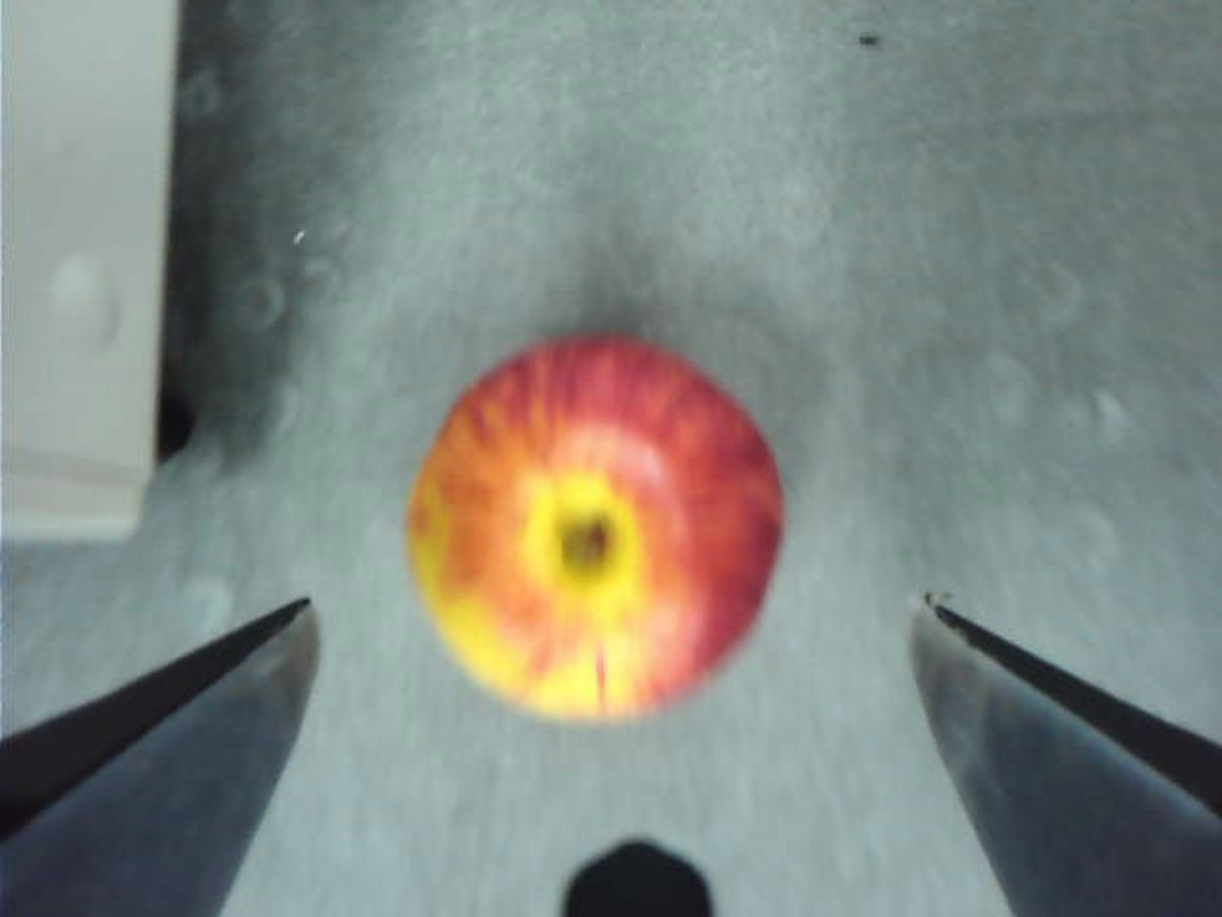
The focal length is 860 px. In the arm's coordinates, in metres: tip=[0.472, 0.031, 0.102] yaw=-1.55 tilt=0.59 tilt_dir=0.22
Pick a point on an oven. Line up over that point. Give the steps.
Oven: pixel (77, 268)
Spot straight below the gripper: (641, 624)
Error right in the image ≈ -0.116 m
Error up in the image ≈ 0.069 m
Image right, in the arm's axes = (cos(yaw), sin(yaw)) = (cos(-1.55), sin(-1.55)) = (0.021, -1.000)
Image up, in the arm's axes = (-sin(yaw), cos(yaw)) = (1.000, 0.021)
Move = error right × image right + error up × image up = -0.116 × (0.021, -1.000) + 0.069 × (1.000, 0.021) = (0.067, 0.117) m
Goal = tip + move = (0.472, 0.031) + (0.067, 0.117) = (0.539, 0.148) m
Length of the move = √(0.067² + 0.117²) = 0.135 m
Lined up to begin with (within 0.02 m)? 0.135 ≥ 0.02, so no
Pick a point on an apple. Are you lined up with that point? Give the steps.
Apple: pixel (596, 526)
Spot straight below the gripper: (641, 624)
Error right in the image ≈ -0.009 m
Error up in the image ≈ 0.017 m
Image right, in the arm's axes = (cos(yaw), sin(yaw)) = (cos(-1.55), sin(-1.55)) = (0.021, -1.000)
Image up, in the arm's axes = (-sin(yaw), cos(yaw)) = (1.000, 0.021)
Move = error right × image right + error up × image up = -0.009 × (0.021, -1.000) + 0.017 × (1.000, 0.021) = (0.017, 0.009) m
Goal = tip + move = (0.472, 0.031) + (0.017, 0.009) = (0.489, 0.040) m
Length of the move = √(0.017² + 0.009²) = 0.019 m
Lined up (within 0.02 m)? 0.019 < 0.02, so yes
